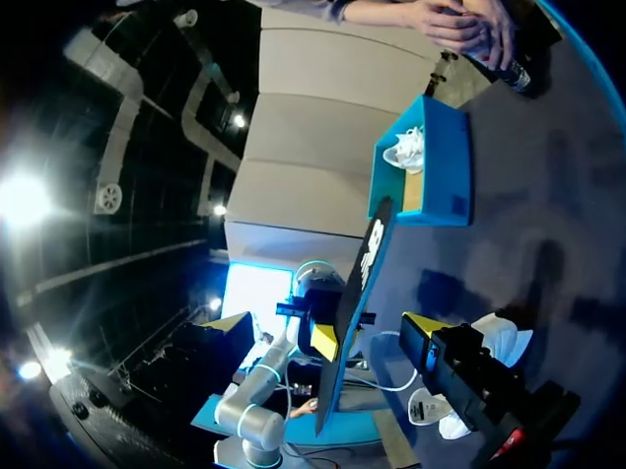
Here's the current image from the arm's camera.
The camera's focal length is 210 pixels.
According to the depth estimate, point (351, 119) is 1.9 m from the camera.
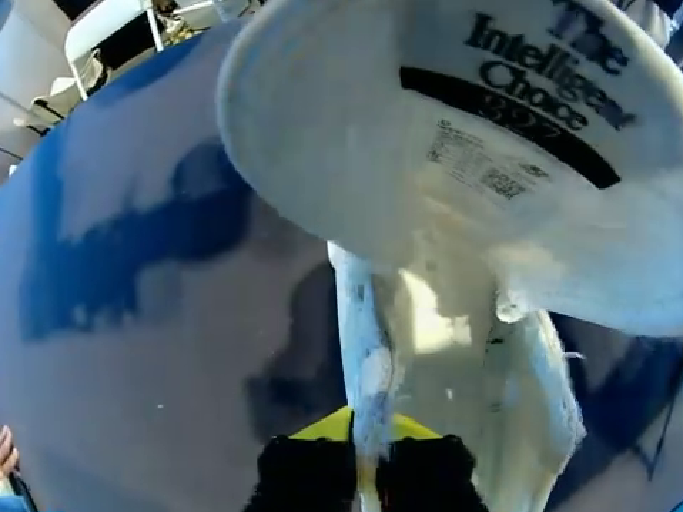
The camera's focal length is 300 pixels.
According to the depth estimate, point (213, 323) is 0.2 m from the camera.
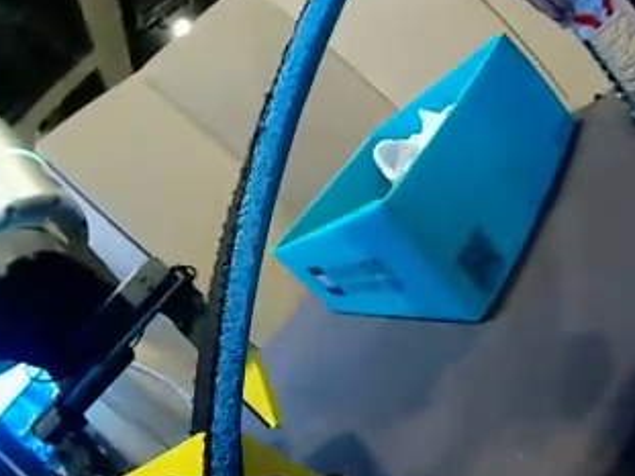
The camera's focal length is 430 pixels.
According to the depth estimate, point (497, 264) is 0.4 m from the camera.
